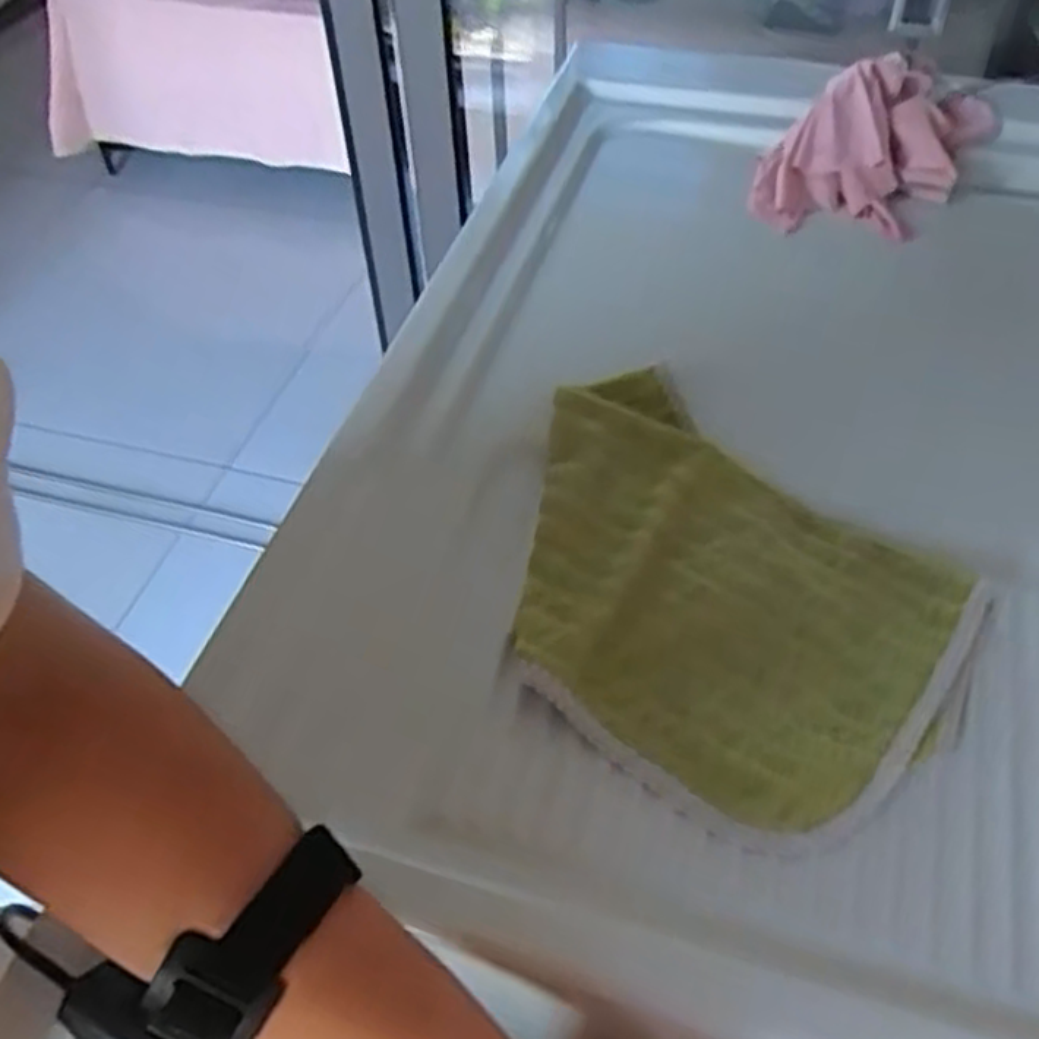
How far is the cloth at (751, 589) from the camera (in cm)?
49.0
